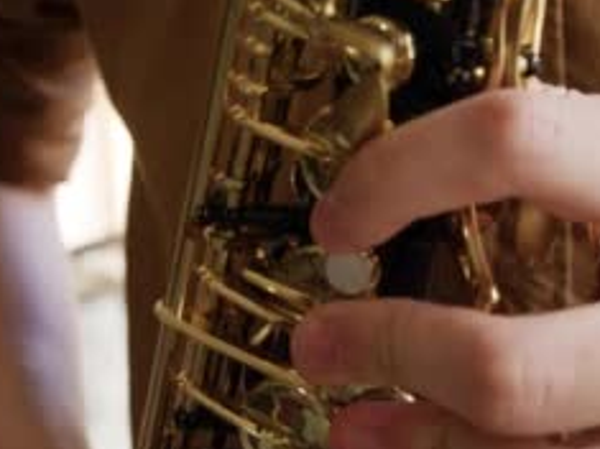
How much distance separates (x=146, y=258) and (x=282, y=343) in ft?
0.74

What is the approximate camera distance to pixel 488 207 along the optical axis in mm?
415

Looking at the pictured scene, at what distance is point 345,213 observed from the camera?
379 millimetres

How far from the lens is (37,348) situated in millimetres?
745

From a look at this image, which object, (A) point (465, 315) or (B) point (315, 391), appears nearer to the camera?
(A) point (465, 315)

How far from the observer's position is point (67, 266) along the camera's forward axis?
80 cm

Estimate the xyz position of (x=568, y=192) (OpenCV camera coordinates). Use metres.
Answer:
(0.07, -0.01, 0.33)

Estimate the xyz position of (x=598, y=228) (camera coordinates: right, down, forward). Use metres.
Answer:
(0.09, 0.00, 0.38)

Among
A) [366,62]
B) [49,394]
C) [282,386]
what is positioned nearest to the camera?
[366,62]

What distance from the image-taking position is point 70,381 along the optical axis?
2.46 feet

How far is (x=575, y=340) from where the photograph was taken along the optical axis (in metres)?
0.33

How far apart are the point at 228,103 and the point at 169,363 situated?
114 mm

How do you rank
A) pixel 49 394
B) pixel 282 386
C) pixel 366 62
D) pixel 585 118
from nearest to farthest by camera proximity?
pixel 585 118 → pixel 366 62 → pixel 282 386 → pixel 49 394

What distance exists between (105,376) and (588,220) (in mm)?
1839

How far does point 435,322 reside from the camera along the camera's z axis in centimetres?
35

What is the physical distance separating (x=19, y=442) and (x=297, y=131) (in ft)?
1.09

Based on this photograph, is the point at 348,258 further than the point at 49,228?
No

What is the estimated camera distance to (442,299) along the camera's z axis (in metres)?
0.45

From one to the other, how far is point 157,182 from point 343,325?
27cm

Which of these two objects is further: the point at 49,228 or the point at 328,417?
the point at 49,228

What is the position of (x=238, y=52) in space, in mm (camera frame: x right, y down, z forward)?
(-22, -61, 476)

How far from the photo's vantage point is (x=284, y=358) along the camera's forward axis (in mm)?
476

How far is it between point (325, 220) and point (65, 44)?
430 millimetres
